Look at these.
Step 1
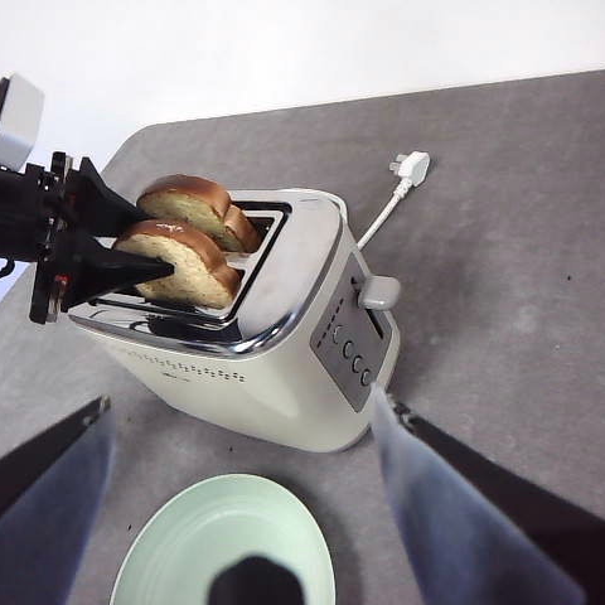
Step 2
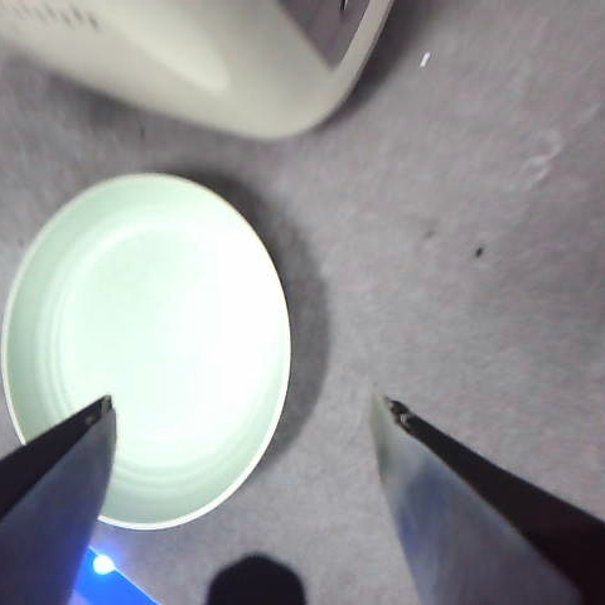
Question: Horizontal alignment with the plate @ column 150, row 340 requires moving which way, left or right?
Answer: left

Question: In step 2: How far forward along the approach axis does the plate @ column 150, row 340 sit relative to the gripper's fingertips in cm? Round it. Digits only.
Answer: 20

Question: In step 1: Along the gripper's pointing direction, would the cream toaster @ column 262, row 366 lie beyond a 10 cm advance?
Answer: Yes.

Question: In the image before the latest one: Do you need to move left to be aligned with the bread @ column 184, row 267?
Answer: Yes.

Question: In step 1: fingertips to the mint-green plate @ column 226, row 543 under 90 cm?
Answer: Yes.

